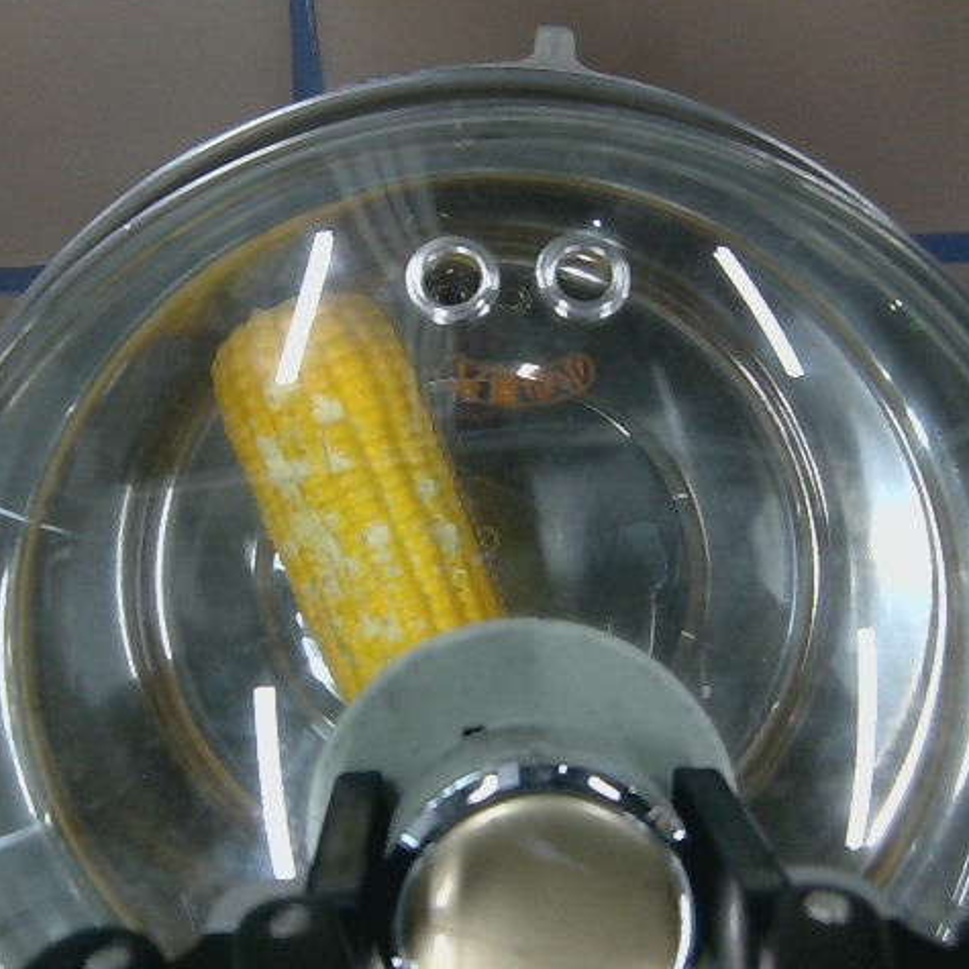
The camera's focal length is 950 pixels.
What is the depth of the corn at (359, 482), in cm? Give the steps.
Physical span ≈ 4.6 cm
Edge pixels: (266, 522), (441, 448)
Span in the image = sqrt((441 - 266)^2 + (522 - 448)^2) = 190 px
Depth = focal length * physical span / span in the image = 950 * 4.6 / 190 = 23.0 cm
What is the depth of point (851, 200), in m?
0.178
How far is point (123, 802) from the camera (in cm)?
22.7
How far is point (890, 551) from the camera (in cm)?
22.3
